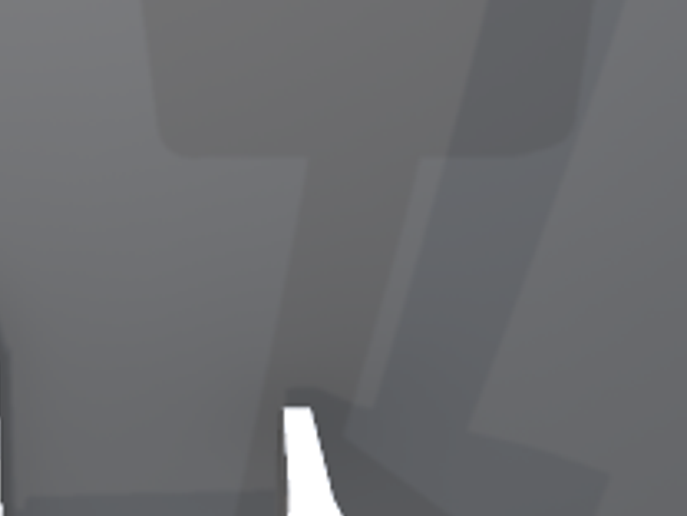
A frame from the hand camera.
(1) Is point <388, 375> farther from the camera than point <335, 173>?
Solution: Yes.
(2) Compute the depth of point <619, 117> in camera coordinates. Give it in centimetres. Digits only.
Solution: 12.1
(3) Seen from the camera, which is farther off, point <549, 226> or point <341, 421>?
Solution: point <341, 421>
(4) Give me the depth of point <364, 441>. Give it in centimetres. Digits only.
Solution: 16.2
(5) From the camera, how far is point <355, 114>, in centimetres? Digits only.
Solution: 11.3
(6) Give an estimate of the distance between point <388, 375> and point <341, 421>. Give it in centimetres. Digits only.
Solution: 1.4
